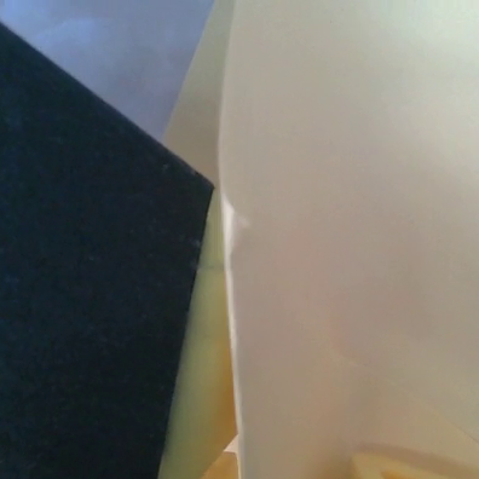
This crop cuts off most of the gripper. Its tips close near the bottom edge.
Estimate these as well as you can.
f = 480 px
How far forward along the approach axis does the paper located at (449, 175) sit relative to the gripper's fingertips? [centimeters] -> 1.7cm.
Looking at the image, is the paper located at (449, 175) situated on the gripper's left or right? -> Right.
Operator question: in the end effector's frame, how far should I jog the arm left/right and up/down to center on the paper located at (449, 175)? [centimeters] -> Right 2.8cm; up 5.5cm.
